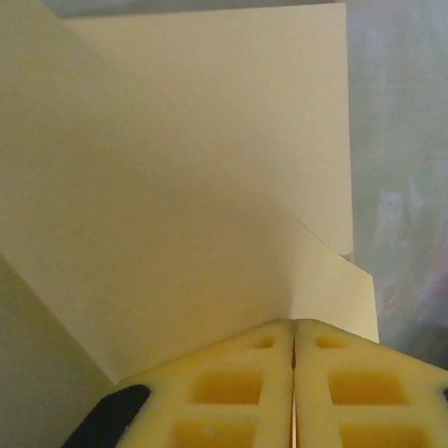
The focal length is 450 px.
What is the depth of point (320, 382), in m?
0.066
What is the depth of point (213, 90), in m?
0.071
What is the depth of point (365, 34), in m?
0.100
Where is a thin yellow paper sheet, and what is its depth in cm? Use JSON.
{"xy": [150, 245], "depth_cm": 6.7}
